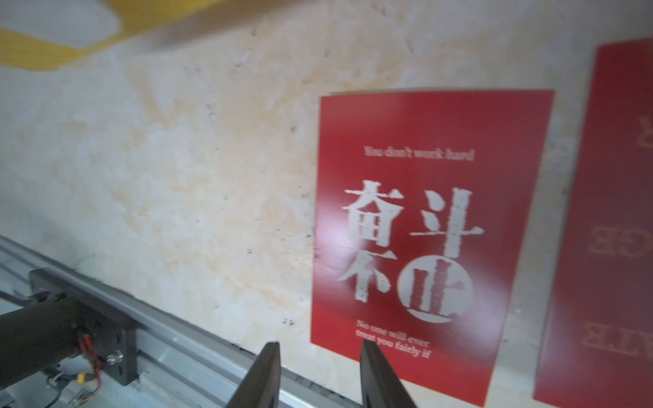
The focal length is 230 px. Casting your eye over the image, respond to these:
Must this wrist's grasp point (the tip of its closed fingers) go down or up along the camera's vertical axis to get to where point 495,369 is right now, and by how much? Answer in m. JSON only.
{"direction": "down", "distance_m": 0.019}

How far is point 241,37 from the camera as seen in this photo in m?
0.138

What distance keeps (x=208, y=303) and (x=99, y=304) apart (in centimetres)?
15.1

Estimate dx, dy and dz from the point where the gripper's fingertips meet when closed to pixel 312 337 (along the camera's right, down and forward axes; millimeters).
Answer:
(-7, 24, 53)

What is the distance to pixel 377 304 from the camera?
0.416ft

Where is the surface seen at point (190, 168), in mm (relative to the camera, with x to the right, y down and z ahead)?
(-98, -31, 170)

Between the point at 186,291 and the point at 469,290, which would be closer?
the point at 469,290

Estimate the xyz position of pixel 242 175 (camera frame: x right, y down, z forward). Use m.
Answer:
(-0.053, -0.023, 0.152)

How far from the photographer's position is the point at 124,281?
22.6 centimetres

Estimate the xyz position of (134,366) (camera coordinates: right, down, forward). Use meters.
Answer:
(-0.189, 0.143, 0.229)

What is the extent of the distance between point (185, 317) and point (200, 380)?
2.07 inches

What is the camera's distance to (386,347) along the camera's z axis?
0.420ft

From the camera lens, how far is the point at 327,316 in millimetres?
141

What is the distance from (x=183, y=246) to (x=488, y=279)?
205mm

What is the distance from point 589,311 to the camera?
93mm

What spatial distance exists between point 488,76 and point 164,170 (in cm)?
21.5

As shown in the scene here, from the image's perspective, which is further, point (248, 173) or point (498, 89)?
point (248, 173)

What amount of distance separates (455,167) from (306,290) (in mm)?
104

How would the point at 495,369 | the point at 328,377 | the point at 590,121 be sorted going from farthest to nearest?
1. the point at 328,377
2. the point at 495,369
3. the point at 590,121

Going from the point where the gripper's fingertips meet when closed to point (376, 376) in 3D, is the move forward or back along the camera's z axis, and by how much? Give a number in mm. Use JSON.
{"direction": "back", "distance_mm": 23}

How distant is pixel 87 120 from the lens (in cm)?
21.3

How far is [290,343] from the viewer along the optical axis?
0.156 m

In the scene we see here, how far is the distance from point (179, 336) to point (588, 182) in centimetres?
27.4

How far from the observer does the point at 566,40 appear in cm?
8.6

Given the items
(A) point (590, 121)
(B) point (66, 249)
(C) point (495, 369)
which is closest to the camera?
(A) point (590, 121)

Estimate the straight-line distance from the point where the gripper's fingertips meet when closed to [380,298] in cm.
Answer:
4.4
